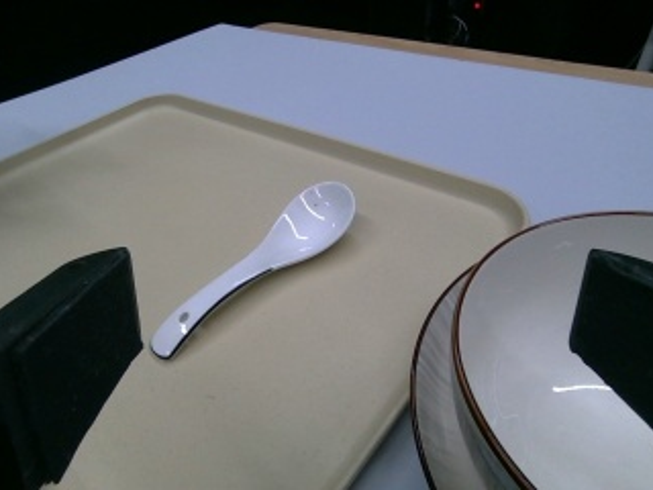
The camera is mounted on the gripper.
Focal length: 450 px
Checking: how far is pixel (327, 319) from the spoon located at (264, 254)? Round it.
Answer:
Roughly 0.06 meters in a straight line.
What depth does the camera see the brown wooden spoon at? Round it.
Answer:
This photo doesn't show any brown wooden spoon.
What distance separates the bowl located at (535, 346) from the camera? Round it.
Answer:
About 0.14 meters from the camera.
